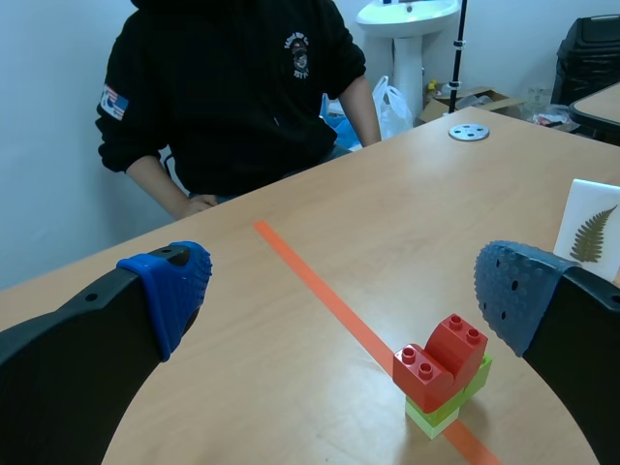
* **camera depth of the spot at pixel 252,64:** 77.4 cm
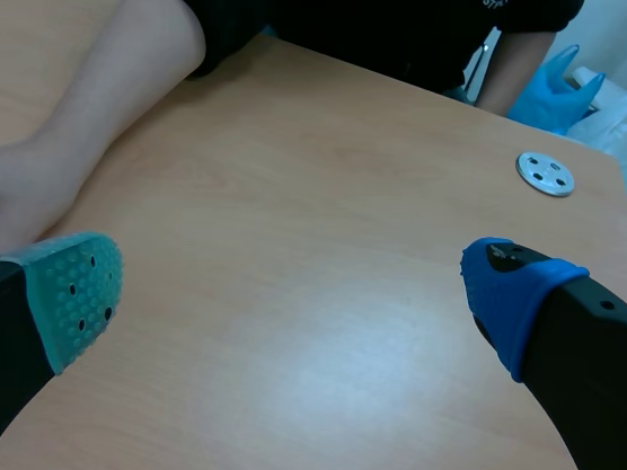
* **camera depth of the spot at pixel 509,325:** 9.5 cm
